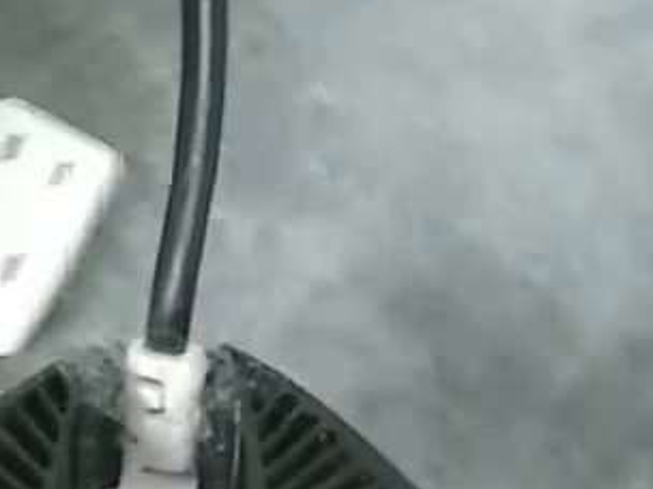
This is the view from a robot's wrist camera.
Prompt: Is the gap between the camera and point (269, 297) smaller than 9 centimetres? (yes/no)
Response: no

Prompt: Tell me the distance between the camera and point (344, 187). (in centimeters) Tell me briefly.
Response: Estimated at 23.8 centimetres.

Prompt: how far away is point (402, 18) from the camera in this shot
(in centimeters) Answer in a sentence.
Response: The camera is 24.6 centimetres from point (402, 18).

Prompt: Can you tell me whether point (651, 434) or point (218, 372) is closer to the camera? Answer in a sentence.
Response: The closer one is point (218, 372).

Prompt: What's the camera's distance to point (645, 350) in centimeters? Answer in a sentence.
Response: Point (645, 350) sits about 24.7 centimetres away.

